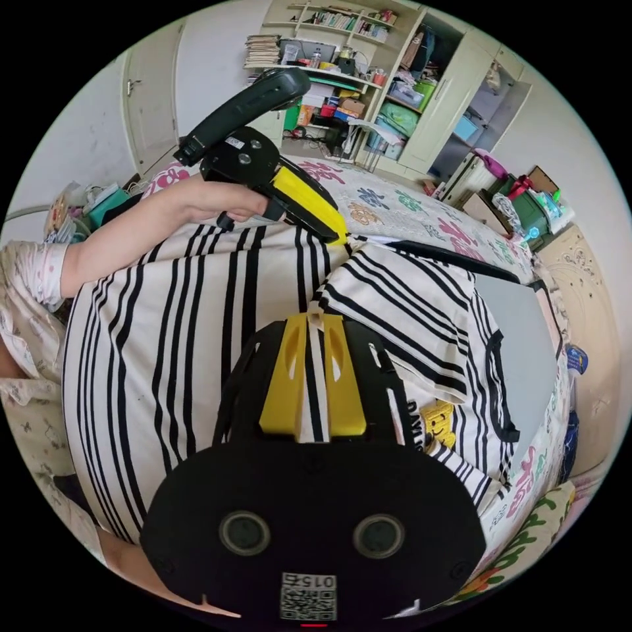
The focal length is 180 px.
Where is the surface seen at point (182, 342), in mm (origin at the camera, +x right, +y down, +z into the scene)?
(-179, 27, 209)

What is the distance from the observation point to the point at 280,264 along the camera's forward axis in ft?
0.910

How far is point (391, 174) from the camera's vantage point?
89.07 inches

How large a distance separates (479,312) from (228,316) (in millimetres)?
534

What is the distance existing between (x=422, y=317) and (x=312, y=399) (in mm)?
230

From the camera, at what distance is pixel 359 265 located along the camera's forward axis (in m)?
0.292

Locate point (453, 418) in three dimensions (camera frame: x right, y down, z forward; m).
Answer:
(0.227, 0.161, 0.233)

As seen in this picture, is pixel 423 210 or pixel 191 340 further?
pixel 423 210

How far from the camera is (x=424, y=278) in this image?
1.084ft

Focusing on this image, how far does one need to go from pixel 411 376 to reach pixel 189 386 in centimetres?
30.6

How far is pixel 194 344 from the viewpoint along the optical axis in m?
0.212

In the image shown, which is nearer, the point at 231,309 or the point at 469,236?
the point at 231,309

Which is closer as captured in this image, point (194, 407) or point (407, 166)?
point (194, 407)

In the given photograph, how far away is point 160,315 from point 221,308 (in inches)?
3.88

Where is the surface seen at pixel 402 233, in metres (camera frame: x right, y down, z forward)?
(0.229, -0.233, 0.429)

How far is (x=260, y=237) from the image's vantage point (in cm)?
29.3

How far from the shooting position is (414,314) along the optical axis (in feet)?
0.954

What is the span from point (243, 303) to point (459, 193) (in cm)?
308.4

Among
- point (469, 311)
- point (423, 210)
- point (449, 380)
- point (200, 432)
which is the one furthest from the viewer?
point (423, 210)

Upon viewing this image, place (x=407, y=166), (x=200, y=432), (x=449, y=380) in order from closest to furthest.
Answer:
1. (x=200, y=432)
2. (x=449, y=380)
3. (x=407, y=166)

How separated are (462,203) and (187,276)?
310.2 centimetres

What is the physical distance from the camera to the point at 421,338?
0.899ft

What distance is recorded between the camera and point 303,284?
10.83 inches
